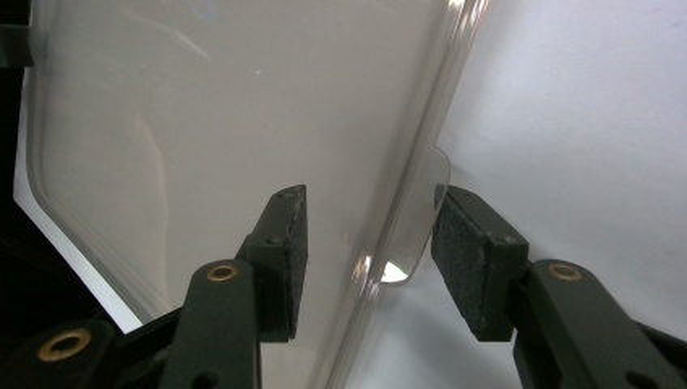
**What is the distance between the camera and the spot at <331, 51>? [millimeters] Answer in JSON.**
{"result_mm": 111}

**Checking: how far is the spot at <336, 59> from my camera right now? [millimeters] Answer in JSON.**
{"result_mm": 110}

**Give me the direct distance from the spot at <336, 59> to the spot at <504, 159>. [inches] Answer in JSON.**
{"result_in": 2.3}

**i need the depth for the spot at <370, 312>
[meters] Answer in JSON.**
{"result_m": 0.110}

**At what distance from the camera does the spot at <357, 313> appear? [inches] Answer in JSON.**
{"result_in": 4.3}

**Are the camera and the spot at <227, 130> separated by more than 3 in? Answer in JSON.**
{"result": true}

